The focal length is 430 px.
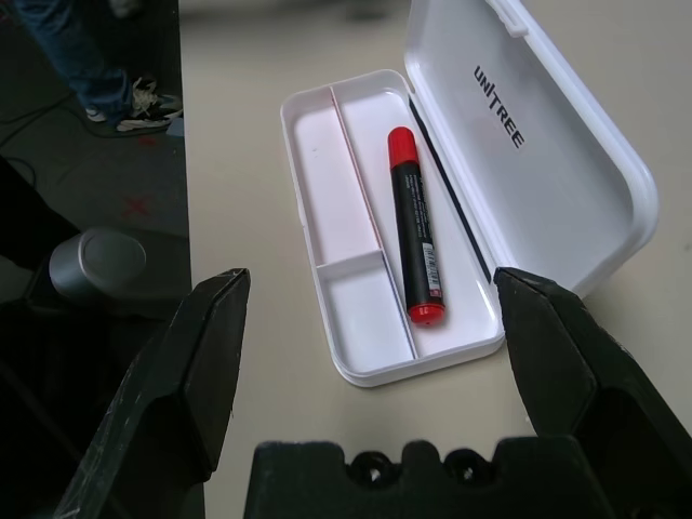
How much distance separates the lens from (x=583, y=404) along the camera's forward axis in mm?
78

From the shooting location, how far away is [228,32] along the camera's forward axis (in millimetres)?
357

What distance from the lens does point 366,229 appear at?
0.794ft

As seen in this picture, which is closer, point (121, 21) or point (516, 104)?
point (516, 104)

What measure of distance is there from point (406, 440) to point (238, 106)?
0.820 feet

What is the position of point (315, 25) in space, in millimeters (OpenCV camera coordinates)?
(-19, -190, 344)

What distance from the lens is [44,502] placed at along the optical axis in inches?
12.14

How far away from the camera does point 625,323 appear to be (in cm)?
19.9

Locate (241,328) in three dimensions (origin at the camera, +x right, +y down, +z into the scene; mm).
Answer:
(-26, 19, 116)

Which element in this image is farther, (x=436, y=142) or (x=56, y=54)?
(x=56, y=54)

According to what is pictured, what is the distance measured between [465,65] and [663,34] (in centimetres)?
16.6

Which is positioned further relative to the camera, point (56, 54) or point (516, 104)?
point (56, 54)

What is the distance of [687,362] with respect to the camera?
0.186 m

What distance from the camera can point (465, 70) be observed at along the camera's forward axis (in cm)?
22.2

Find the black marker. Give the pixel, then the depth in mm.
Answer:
(413, 239), 220 mm

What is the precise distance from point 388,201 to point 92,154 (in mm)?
1517

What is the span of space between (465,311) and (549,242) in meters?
0.054

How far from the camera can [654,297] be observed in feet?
0.666
